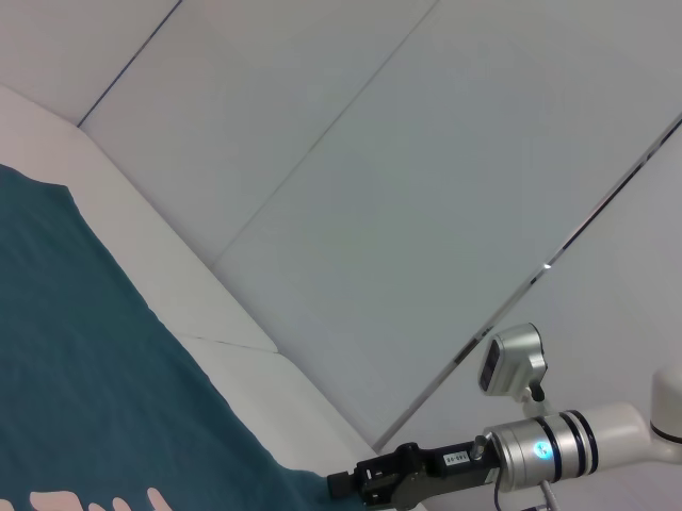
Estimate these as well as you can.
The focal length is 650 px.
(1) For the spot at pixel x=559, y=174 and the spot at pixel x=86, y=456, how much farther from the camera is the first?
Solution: 434 mm
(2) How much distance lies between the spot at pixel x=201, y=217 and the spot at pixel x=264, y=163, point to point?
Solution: 135 mm
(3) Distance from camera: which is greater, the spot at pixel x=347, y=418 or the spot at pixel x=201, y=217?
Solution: the spot at pixel x=201, y=217
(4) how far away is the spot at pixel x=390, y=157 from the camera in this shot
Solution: 935 mm
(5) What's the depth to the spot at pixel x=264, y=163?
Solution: 1010 mm
